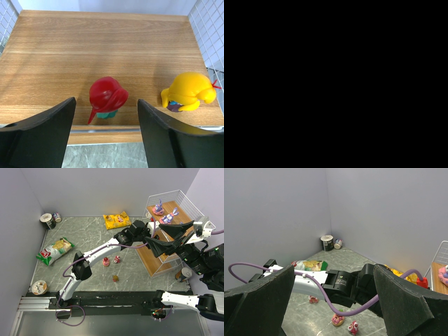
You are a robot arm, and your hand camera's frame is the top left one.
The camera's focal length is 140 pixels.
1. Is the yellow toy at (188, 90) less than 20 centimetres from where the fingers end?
yes
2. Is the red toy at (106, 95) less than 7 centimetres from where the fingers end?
yes
